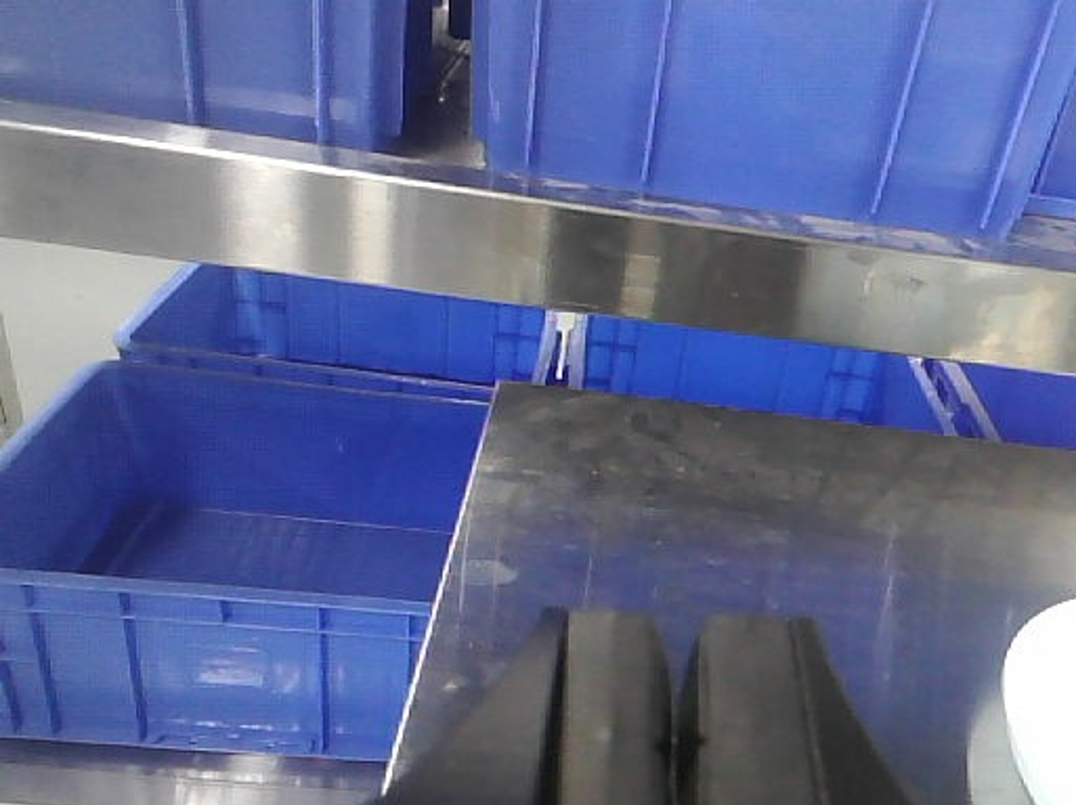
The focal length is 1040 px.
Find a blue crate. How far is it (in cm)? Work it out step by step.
Pixel: (907, 114)
Edge pixels: (477, 117), (1056, 117)
Apparent size = 1056 - 477 = 579 px
Actual size: about 31.8 cm
Distance = focal length * actual size / apparent size = 1040 * 31.8 / 579 = 57.1 cm
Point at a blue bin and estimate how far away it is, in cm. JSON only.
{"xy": [328, 72], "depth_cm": 55.1}
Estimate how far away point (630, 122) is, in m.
0.575
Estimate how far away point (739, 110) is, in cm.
57.1
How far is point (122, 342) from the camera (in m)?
1.032
